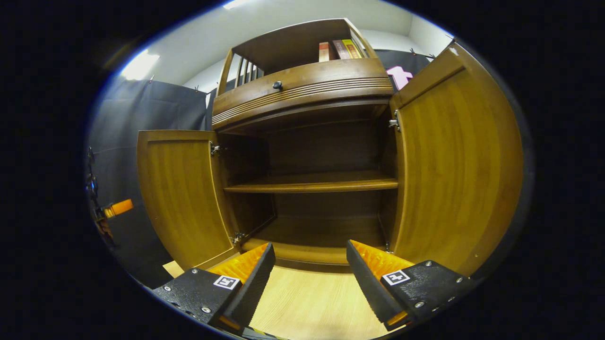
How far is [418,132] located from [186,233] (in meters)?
0.636

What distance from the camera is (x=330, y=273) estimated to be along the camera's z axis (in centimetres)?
45.7

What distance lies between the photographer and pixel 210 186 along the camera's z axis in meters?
0.435

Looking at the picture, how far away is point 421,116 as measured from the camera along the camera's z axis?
0.544 feet

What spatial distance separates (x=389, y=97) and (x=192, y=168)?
0.592 metres

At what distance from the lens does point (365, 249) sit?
0.114m

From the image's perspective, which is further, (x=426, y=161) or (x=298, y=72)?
(x=298, y=72)

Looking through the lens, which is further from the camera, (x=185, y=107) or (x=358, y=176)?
(x=185, y=107)

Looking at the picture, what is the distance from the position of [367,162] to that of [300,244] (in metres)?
0.512

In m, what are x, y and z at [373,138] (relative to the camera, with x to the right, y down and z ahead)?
(0.327, -0.191, 0.643)

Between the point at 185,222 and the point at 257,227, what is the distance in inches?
14.92

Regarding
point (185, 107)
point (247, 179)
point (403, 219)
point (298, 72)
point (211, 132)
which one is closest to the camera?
point (403, 219)

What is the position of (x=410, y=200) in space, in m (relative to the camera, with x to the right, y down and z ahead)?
(0.221, 0.064, 0.253)

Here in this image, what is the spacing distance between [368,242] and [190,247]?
0.630 meters

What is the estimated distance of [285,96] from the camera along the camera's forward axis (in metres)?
0.361

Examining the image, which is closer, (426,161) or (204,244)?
(426,161)

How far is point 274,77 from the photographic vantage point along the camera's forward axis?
36.8 cm

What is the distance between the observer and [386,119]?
35.5cm

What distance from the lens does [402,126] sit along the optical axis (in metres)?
0.252

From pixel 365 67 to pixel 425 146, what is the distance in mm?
293

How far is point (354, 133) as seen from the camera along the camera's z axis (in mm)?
666

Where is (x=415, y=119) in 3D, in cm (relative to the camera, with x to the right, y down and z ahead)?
(19.2, -10.6, 19.2)

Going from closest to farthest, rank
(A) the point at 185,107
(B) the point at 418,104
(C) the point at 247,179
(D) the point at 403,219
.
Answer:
1. (B) the point at 418,104
2. (D) the point at 403,219
3. (C) the point at 247,179
4. (A) the point at 185,107
